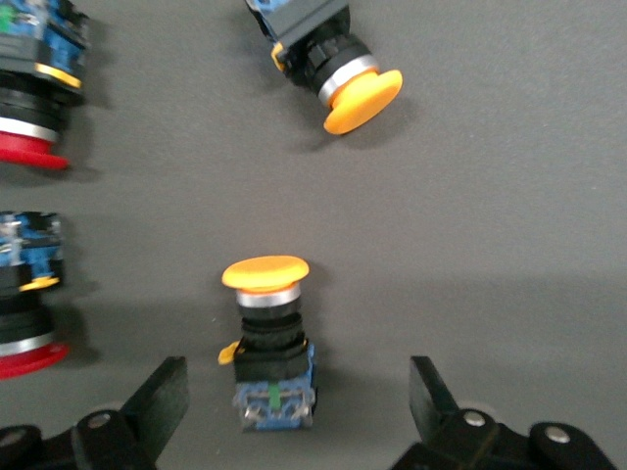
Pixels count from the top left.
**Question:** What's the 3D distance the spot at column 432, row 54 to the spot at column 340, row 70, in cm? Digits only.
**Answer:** 5.5

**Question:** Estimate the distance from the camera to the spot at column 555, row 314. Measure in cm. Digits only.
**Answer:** 18.8

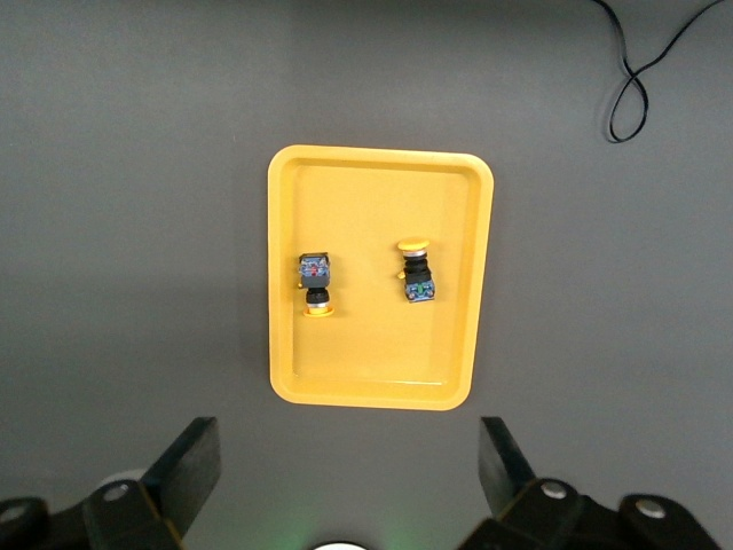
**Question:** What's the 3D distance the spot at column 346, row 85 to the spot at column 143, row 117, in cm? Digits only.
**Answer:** 24.9

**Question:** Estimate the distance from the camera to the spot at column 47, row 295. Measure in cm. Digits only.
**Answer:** 59.2

